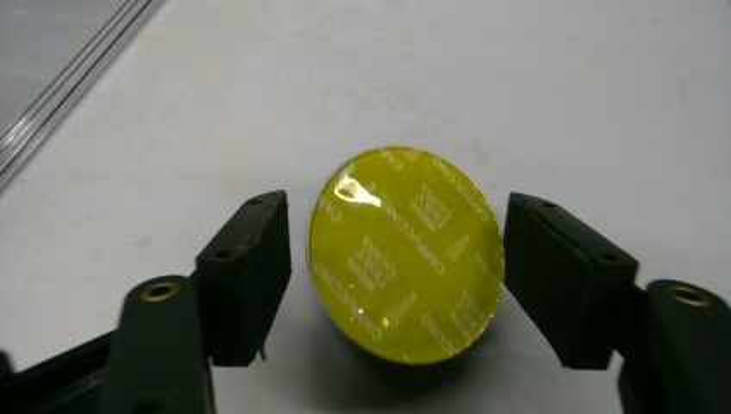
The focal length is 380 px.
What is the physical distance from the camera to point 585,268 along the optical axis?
0.068 m

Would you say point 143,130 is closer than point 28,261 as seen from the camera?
No

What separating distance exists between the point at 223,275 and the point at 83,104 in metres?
0.158

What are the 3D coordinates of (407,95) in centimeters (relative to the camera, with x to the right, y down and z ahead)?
(2.0, -5.2, 17.2)

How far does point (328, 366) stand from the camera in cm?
11.2

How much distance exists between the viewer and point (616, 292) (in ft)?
0.219

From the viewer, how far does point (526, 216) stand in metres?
0.088

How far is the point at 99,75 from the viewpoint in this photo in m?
0.182

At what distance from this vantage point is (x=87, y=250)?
132 mm

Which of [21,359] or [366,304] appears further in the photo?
[21,359]

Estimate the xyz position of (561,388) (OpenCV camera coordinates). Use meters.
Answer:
(0.057, 0.053, 0.108)

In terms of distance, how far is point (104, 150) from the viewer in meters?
0.156

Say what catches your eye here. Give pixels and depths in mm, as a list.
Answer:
- yellow capsule [406, 254]: 90 mm

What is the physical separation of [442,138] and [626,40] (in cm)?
12.2

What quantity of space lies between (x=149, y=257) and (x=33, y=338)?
39mm

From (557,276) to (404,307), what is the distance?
3.3 cm

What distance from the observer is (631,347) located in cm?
6.5

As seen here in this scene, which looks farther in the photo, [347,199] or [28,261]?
[28,261]
